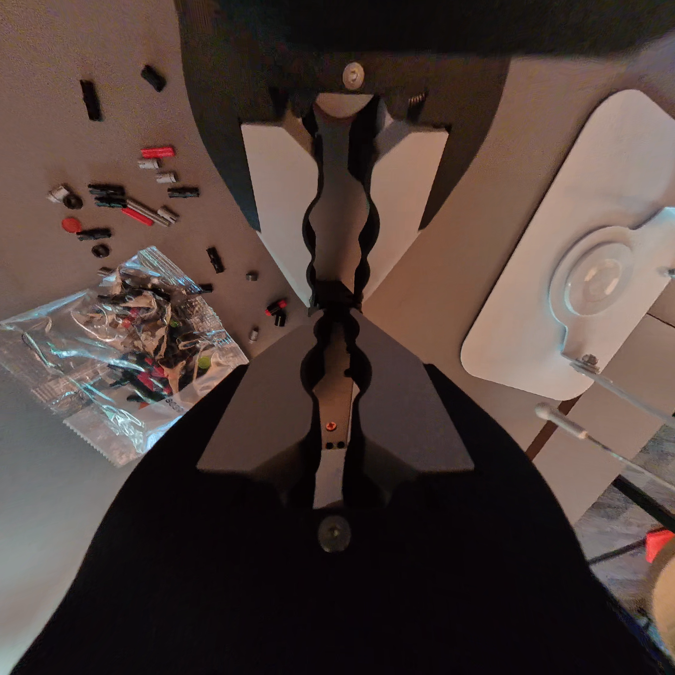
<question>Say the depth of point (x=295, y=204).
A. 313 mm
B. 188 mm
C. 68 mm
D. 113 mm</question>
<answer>D</answer>
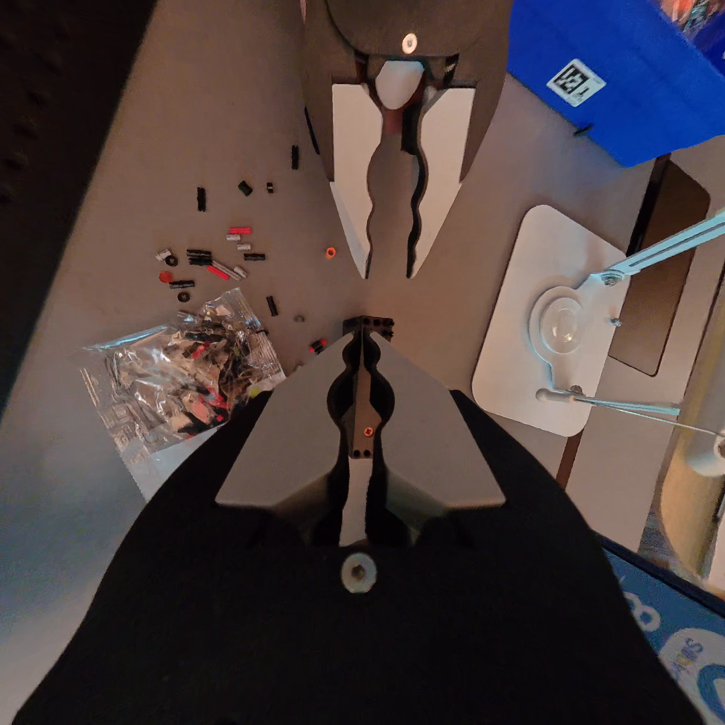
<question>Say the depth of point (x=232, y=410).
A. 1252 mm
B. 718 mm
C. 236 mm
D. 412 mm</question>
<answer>C</answer>
